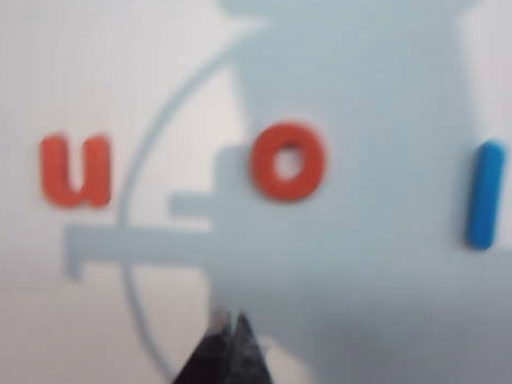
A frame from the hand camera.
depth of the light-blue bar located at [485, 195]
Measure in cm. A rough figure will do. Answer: 15 cm
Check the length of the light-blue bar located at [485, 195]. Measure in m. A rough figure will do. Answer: 0.03 m
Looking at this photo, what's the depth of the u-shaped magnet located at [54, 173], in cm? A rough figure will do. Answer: 17 cm
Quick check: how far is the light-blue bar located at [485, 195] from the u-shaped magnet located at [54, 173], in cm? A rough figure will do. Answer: 14 cm
